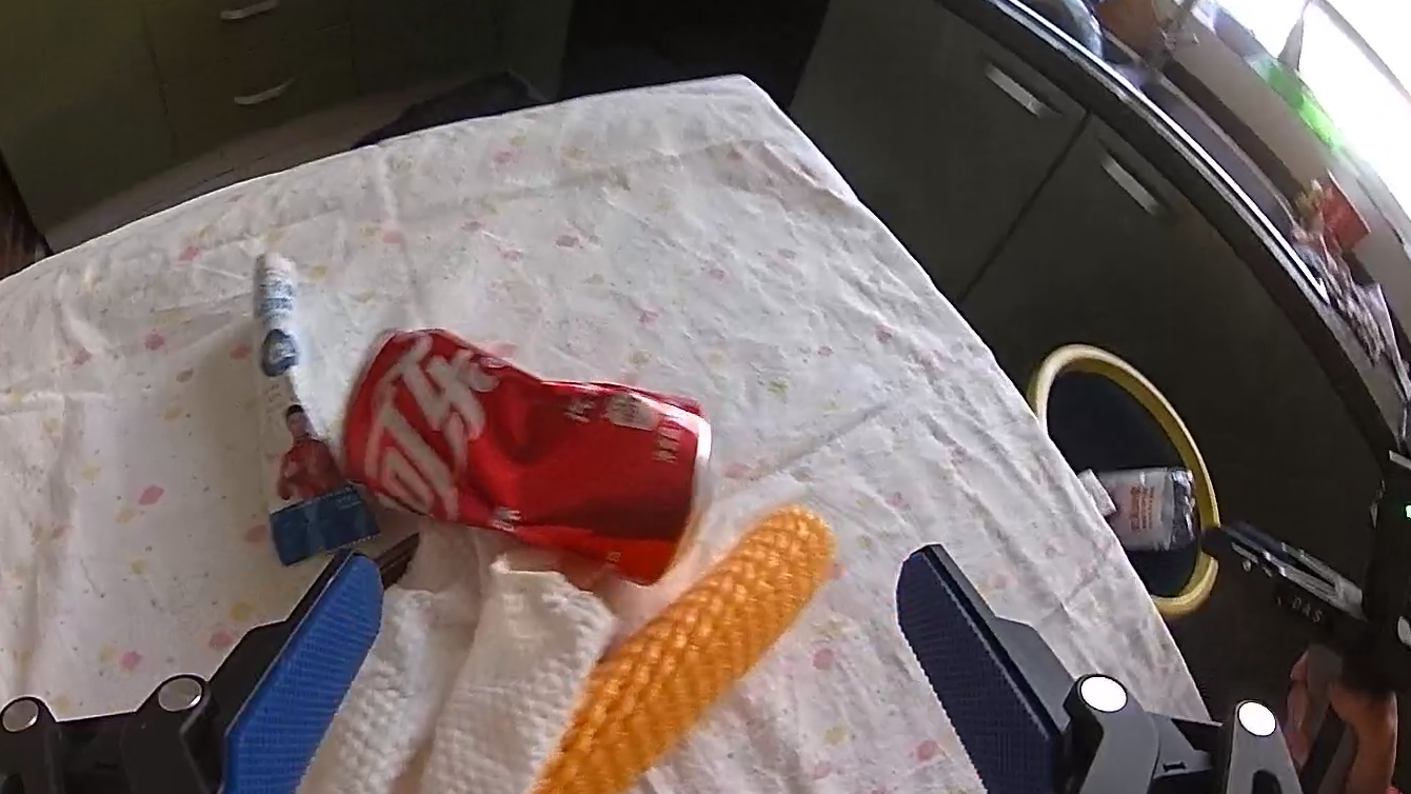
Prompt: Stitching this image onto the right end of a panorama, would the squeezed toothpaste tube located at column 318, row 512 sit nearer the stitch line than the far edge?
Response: yes

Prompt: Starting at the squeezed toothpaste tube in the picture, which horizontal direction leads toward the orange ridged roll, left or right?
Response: right

